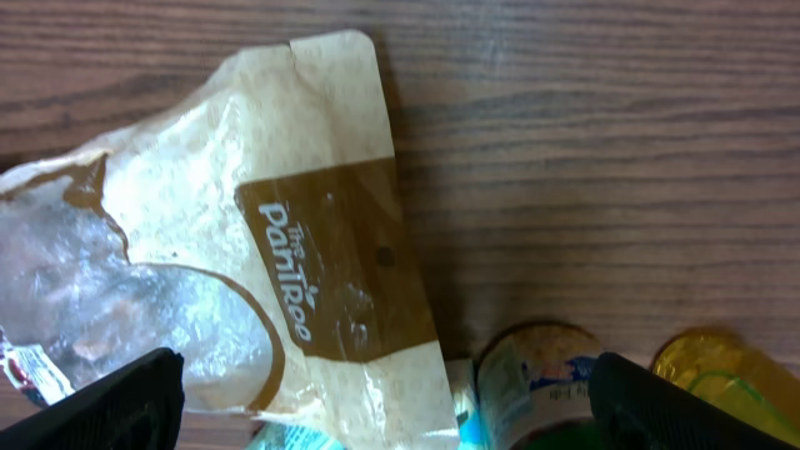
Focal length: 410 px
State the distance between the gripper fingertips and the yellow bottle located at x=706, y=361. 17 cm
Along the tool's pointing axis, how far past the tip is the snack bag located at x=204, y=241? 6 cm
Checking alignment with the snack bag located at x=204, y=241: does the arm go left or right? left
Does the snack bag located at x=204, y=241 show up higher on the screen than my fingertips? yes
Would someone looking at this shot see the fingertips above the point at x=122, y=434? yes
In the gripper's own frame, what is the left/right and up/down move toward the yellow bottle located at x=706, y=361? 14 cm to the right, 6 cm down
